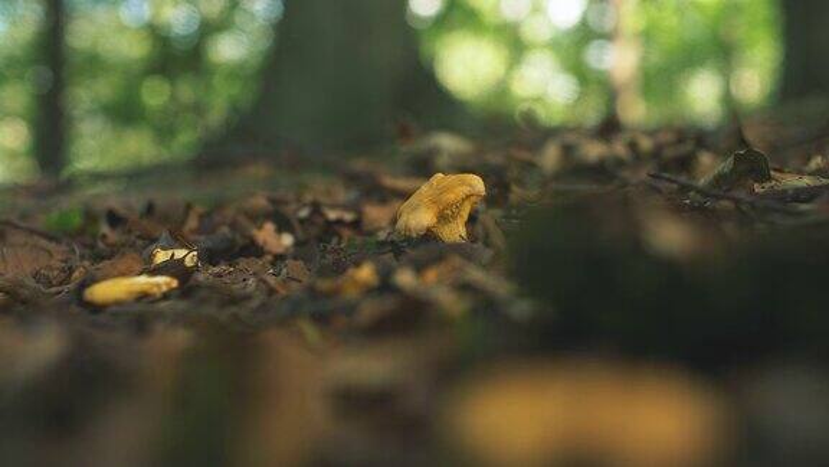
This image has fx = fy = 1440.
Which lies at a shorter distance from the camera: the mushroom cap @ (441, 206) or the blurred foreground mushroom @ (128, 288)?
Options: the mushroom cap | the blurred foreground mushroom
the blurred foreground mushroom
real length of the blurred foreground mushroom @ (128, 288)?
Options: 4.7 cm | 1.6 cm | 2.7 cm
4.7 cm
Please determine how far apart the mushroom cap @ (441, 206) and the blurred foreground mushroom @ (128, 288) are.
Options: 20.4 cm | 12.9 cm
20.4 cm
